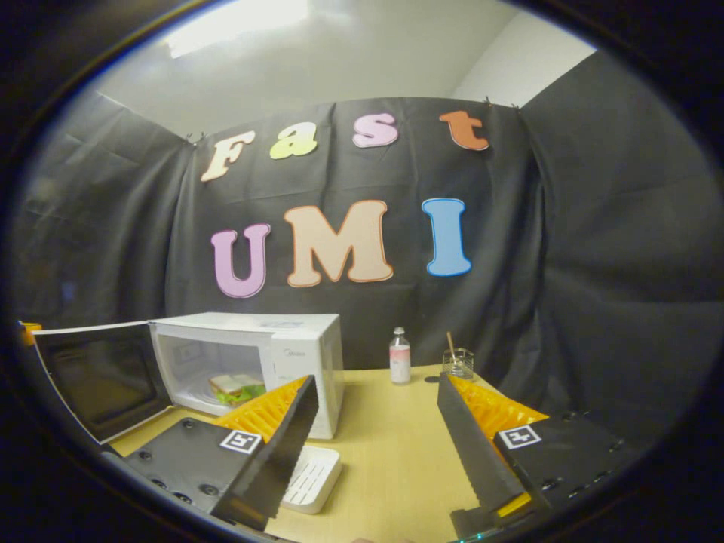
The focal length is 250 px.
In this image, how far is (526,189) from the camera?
755 mm

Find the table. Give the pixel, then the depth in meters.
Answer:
[389,452], 0.304 meters

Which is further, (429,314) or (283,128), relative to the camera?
(283,128)

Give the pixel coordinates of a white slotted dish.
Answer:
(309, 478)

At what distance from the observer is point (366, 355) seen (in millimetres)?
789

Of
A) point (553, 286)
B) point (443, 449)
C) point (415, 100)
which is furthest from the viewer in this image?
point (415, 100)

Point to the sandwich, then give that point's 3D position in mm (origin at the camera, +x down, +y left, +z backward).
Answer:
[234, 388], at (278, 275, -406)

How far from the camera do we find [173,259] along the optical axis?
881 mm

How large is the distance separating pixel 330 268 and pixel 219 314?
39.4cm

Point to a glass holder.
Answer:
[457, 364]

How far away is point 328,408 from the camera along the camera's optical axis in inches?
14.30

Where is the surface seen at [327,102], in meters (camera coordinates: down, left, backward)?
(-0.977, 0.191, -0.935)

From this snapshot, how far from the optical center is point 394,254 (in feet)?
2.592

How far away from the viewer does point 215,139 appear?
967 mm

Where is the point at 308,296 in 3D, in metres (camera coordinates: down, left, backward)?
(0.094, 0.184, -0.804)

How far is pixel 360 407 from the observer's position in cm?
50.2

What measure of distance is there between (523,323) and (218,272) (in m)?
1.216

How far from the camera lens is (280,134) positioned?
2.982 ft

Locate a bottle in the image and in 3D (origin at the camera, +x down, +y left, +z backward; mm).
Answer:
(400, 357), at (278, -109, -646)

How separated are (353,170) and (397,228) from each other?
1.006ft

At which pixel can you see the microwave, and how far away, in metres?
(299, 339), 0.354 metres

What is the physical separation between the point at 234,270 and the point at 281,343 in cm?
62.8

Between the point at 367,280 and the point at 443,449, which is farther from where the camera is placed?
the point at 367,280
